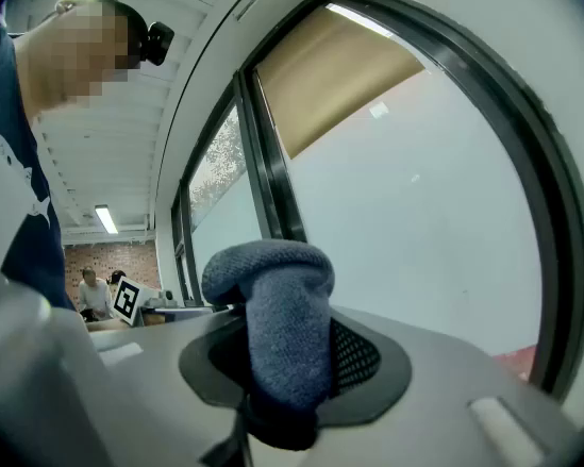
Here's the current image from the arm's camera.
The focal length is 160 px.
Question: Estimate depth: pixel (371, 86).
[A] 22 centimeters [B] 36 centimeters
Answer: [B] 36 centimeters

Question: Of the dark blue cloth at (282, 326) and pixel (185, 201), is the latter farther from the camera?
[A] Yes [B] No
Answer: [A] Yes

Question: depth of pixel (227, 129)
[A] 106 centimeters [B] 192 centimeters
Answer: [A] 106 centimeters

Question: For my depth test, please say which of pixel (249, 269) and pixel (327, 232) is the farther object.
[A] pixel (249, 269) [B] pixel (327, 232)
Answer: [B] pixel (327, 232)

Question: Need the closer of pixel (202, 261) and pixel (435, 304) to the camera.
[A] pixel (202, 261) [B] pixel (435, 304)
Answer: [B] pixel (435, 304)

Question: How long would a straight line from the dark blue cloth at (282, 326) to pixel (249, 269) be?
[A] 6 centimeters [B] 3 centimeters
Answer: [B] 3 centimeters

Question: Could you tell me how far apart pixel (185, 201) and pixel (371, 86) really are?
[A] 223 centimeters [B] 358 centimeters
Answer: [A] 223 centimeters

